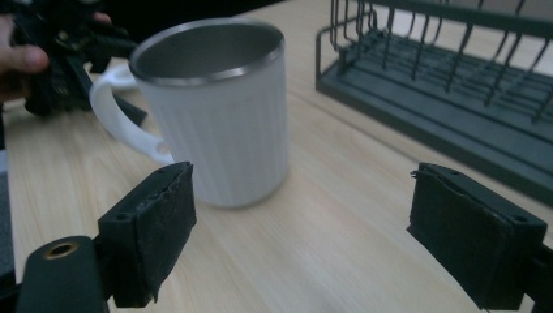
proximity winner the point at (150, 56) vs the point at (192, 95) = the point at (192, 95)
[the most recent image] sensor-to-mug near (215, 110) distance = 0.140 meters
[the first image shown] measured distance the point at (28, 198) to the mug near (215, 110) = 0.193 meters
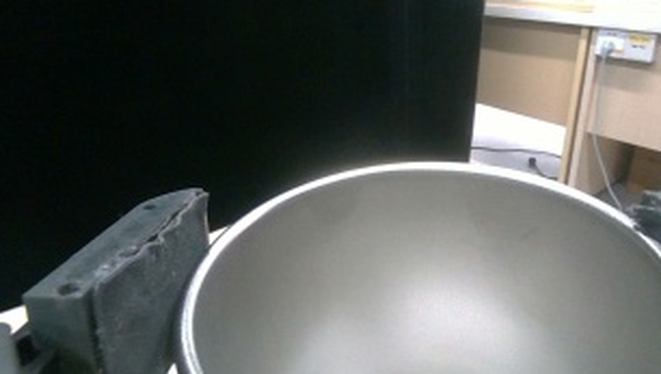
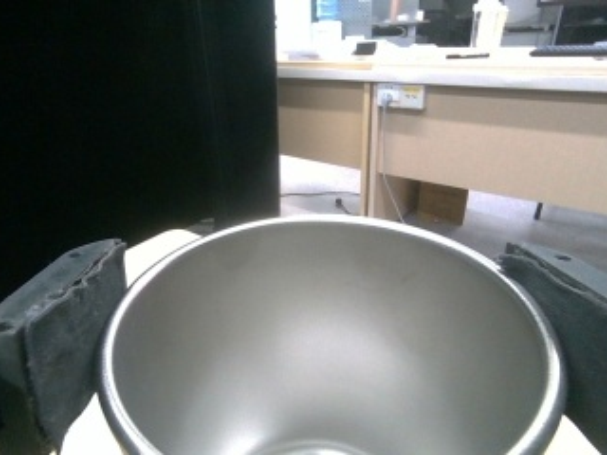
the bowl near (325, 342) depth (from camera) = 0.131 meters
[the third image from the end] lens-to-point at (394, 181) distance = 0.208 meters
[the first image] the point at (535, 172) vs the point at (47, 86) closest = the point at (535, 172)
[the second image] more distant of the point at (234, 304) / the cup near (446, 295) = the cup near (446, 295)
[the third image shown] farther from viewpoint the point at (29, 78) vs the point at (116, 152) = the point at (116, 152)
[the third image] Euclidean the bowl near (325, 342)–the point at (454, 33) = 5.607 meters
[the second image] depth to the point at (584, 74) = 1.457 meters
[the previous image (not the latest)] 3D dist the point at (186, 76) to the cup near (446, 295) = 1.024 meters
